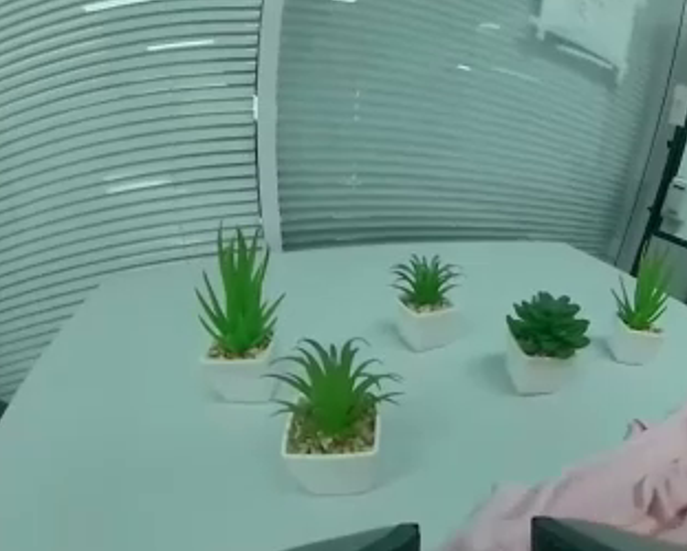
* **which nearer the spot at (514, 98) or the spot at (168, 294):** spot at (168, 294)
* **the spot at (302, 419) vs the spot at (668, 214) nearer:** spot at (302, 419)
* **depth to the spot at (461, 444) (millimetres):** 204
* **the spot at (269, 329) or the spot at (441, 479) farther away:** spot at (269, 329)
